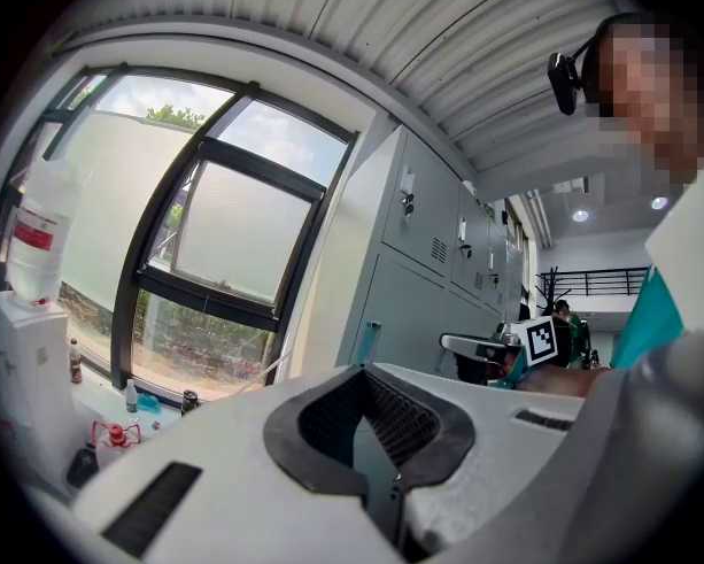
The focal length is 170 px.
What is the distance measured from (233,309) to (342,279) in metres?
0.730

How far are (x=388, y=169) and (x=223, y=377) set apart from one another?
1316 mm

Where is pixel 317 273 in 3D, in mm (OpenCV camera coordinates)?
(-136, -32, 676)

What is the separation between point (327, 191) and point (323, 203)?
105 millimetres

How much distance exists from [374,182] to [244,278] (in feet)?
2.820

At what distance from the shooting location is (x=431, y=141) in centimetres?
113.0

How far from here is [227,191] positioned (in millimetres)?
850

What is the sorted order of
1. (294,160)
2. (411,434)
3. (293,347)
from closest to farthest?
(411,434) < (293,347) < (294,160)

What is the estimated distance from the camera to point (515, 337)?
0.689 feet

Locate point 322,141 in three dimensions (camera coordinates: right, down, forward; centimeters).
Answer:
(-23.3, -105.8, 109.1)

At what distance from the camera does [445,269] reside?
49.7 centimetres

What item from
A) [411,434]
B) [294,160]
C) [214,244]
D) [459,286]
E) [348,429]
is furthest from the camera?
[294,160]

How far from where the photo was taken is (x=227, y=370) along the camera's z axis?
33.83 inches

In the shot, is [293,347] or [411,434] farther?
[293,347]

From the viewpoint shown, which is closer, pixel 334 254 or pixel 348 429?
pixel 348 429

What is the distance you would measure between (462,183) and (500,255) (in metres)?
0.463

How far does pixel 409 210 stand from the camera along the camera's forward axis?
388 millimetres

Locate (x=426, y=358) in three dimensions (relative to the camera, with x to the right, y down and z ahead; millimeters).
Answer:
(213, 222, 451)

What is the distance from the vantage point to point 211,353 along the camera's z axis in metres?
0.823

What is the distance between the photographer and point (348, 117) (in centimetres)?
103.1

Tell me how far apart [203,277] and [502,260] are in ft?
5.435

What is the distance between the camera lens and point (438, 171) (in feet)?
1.673
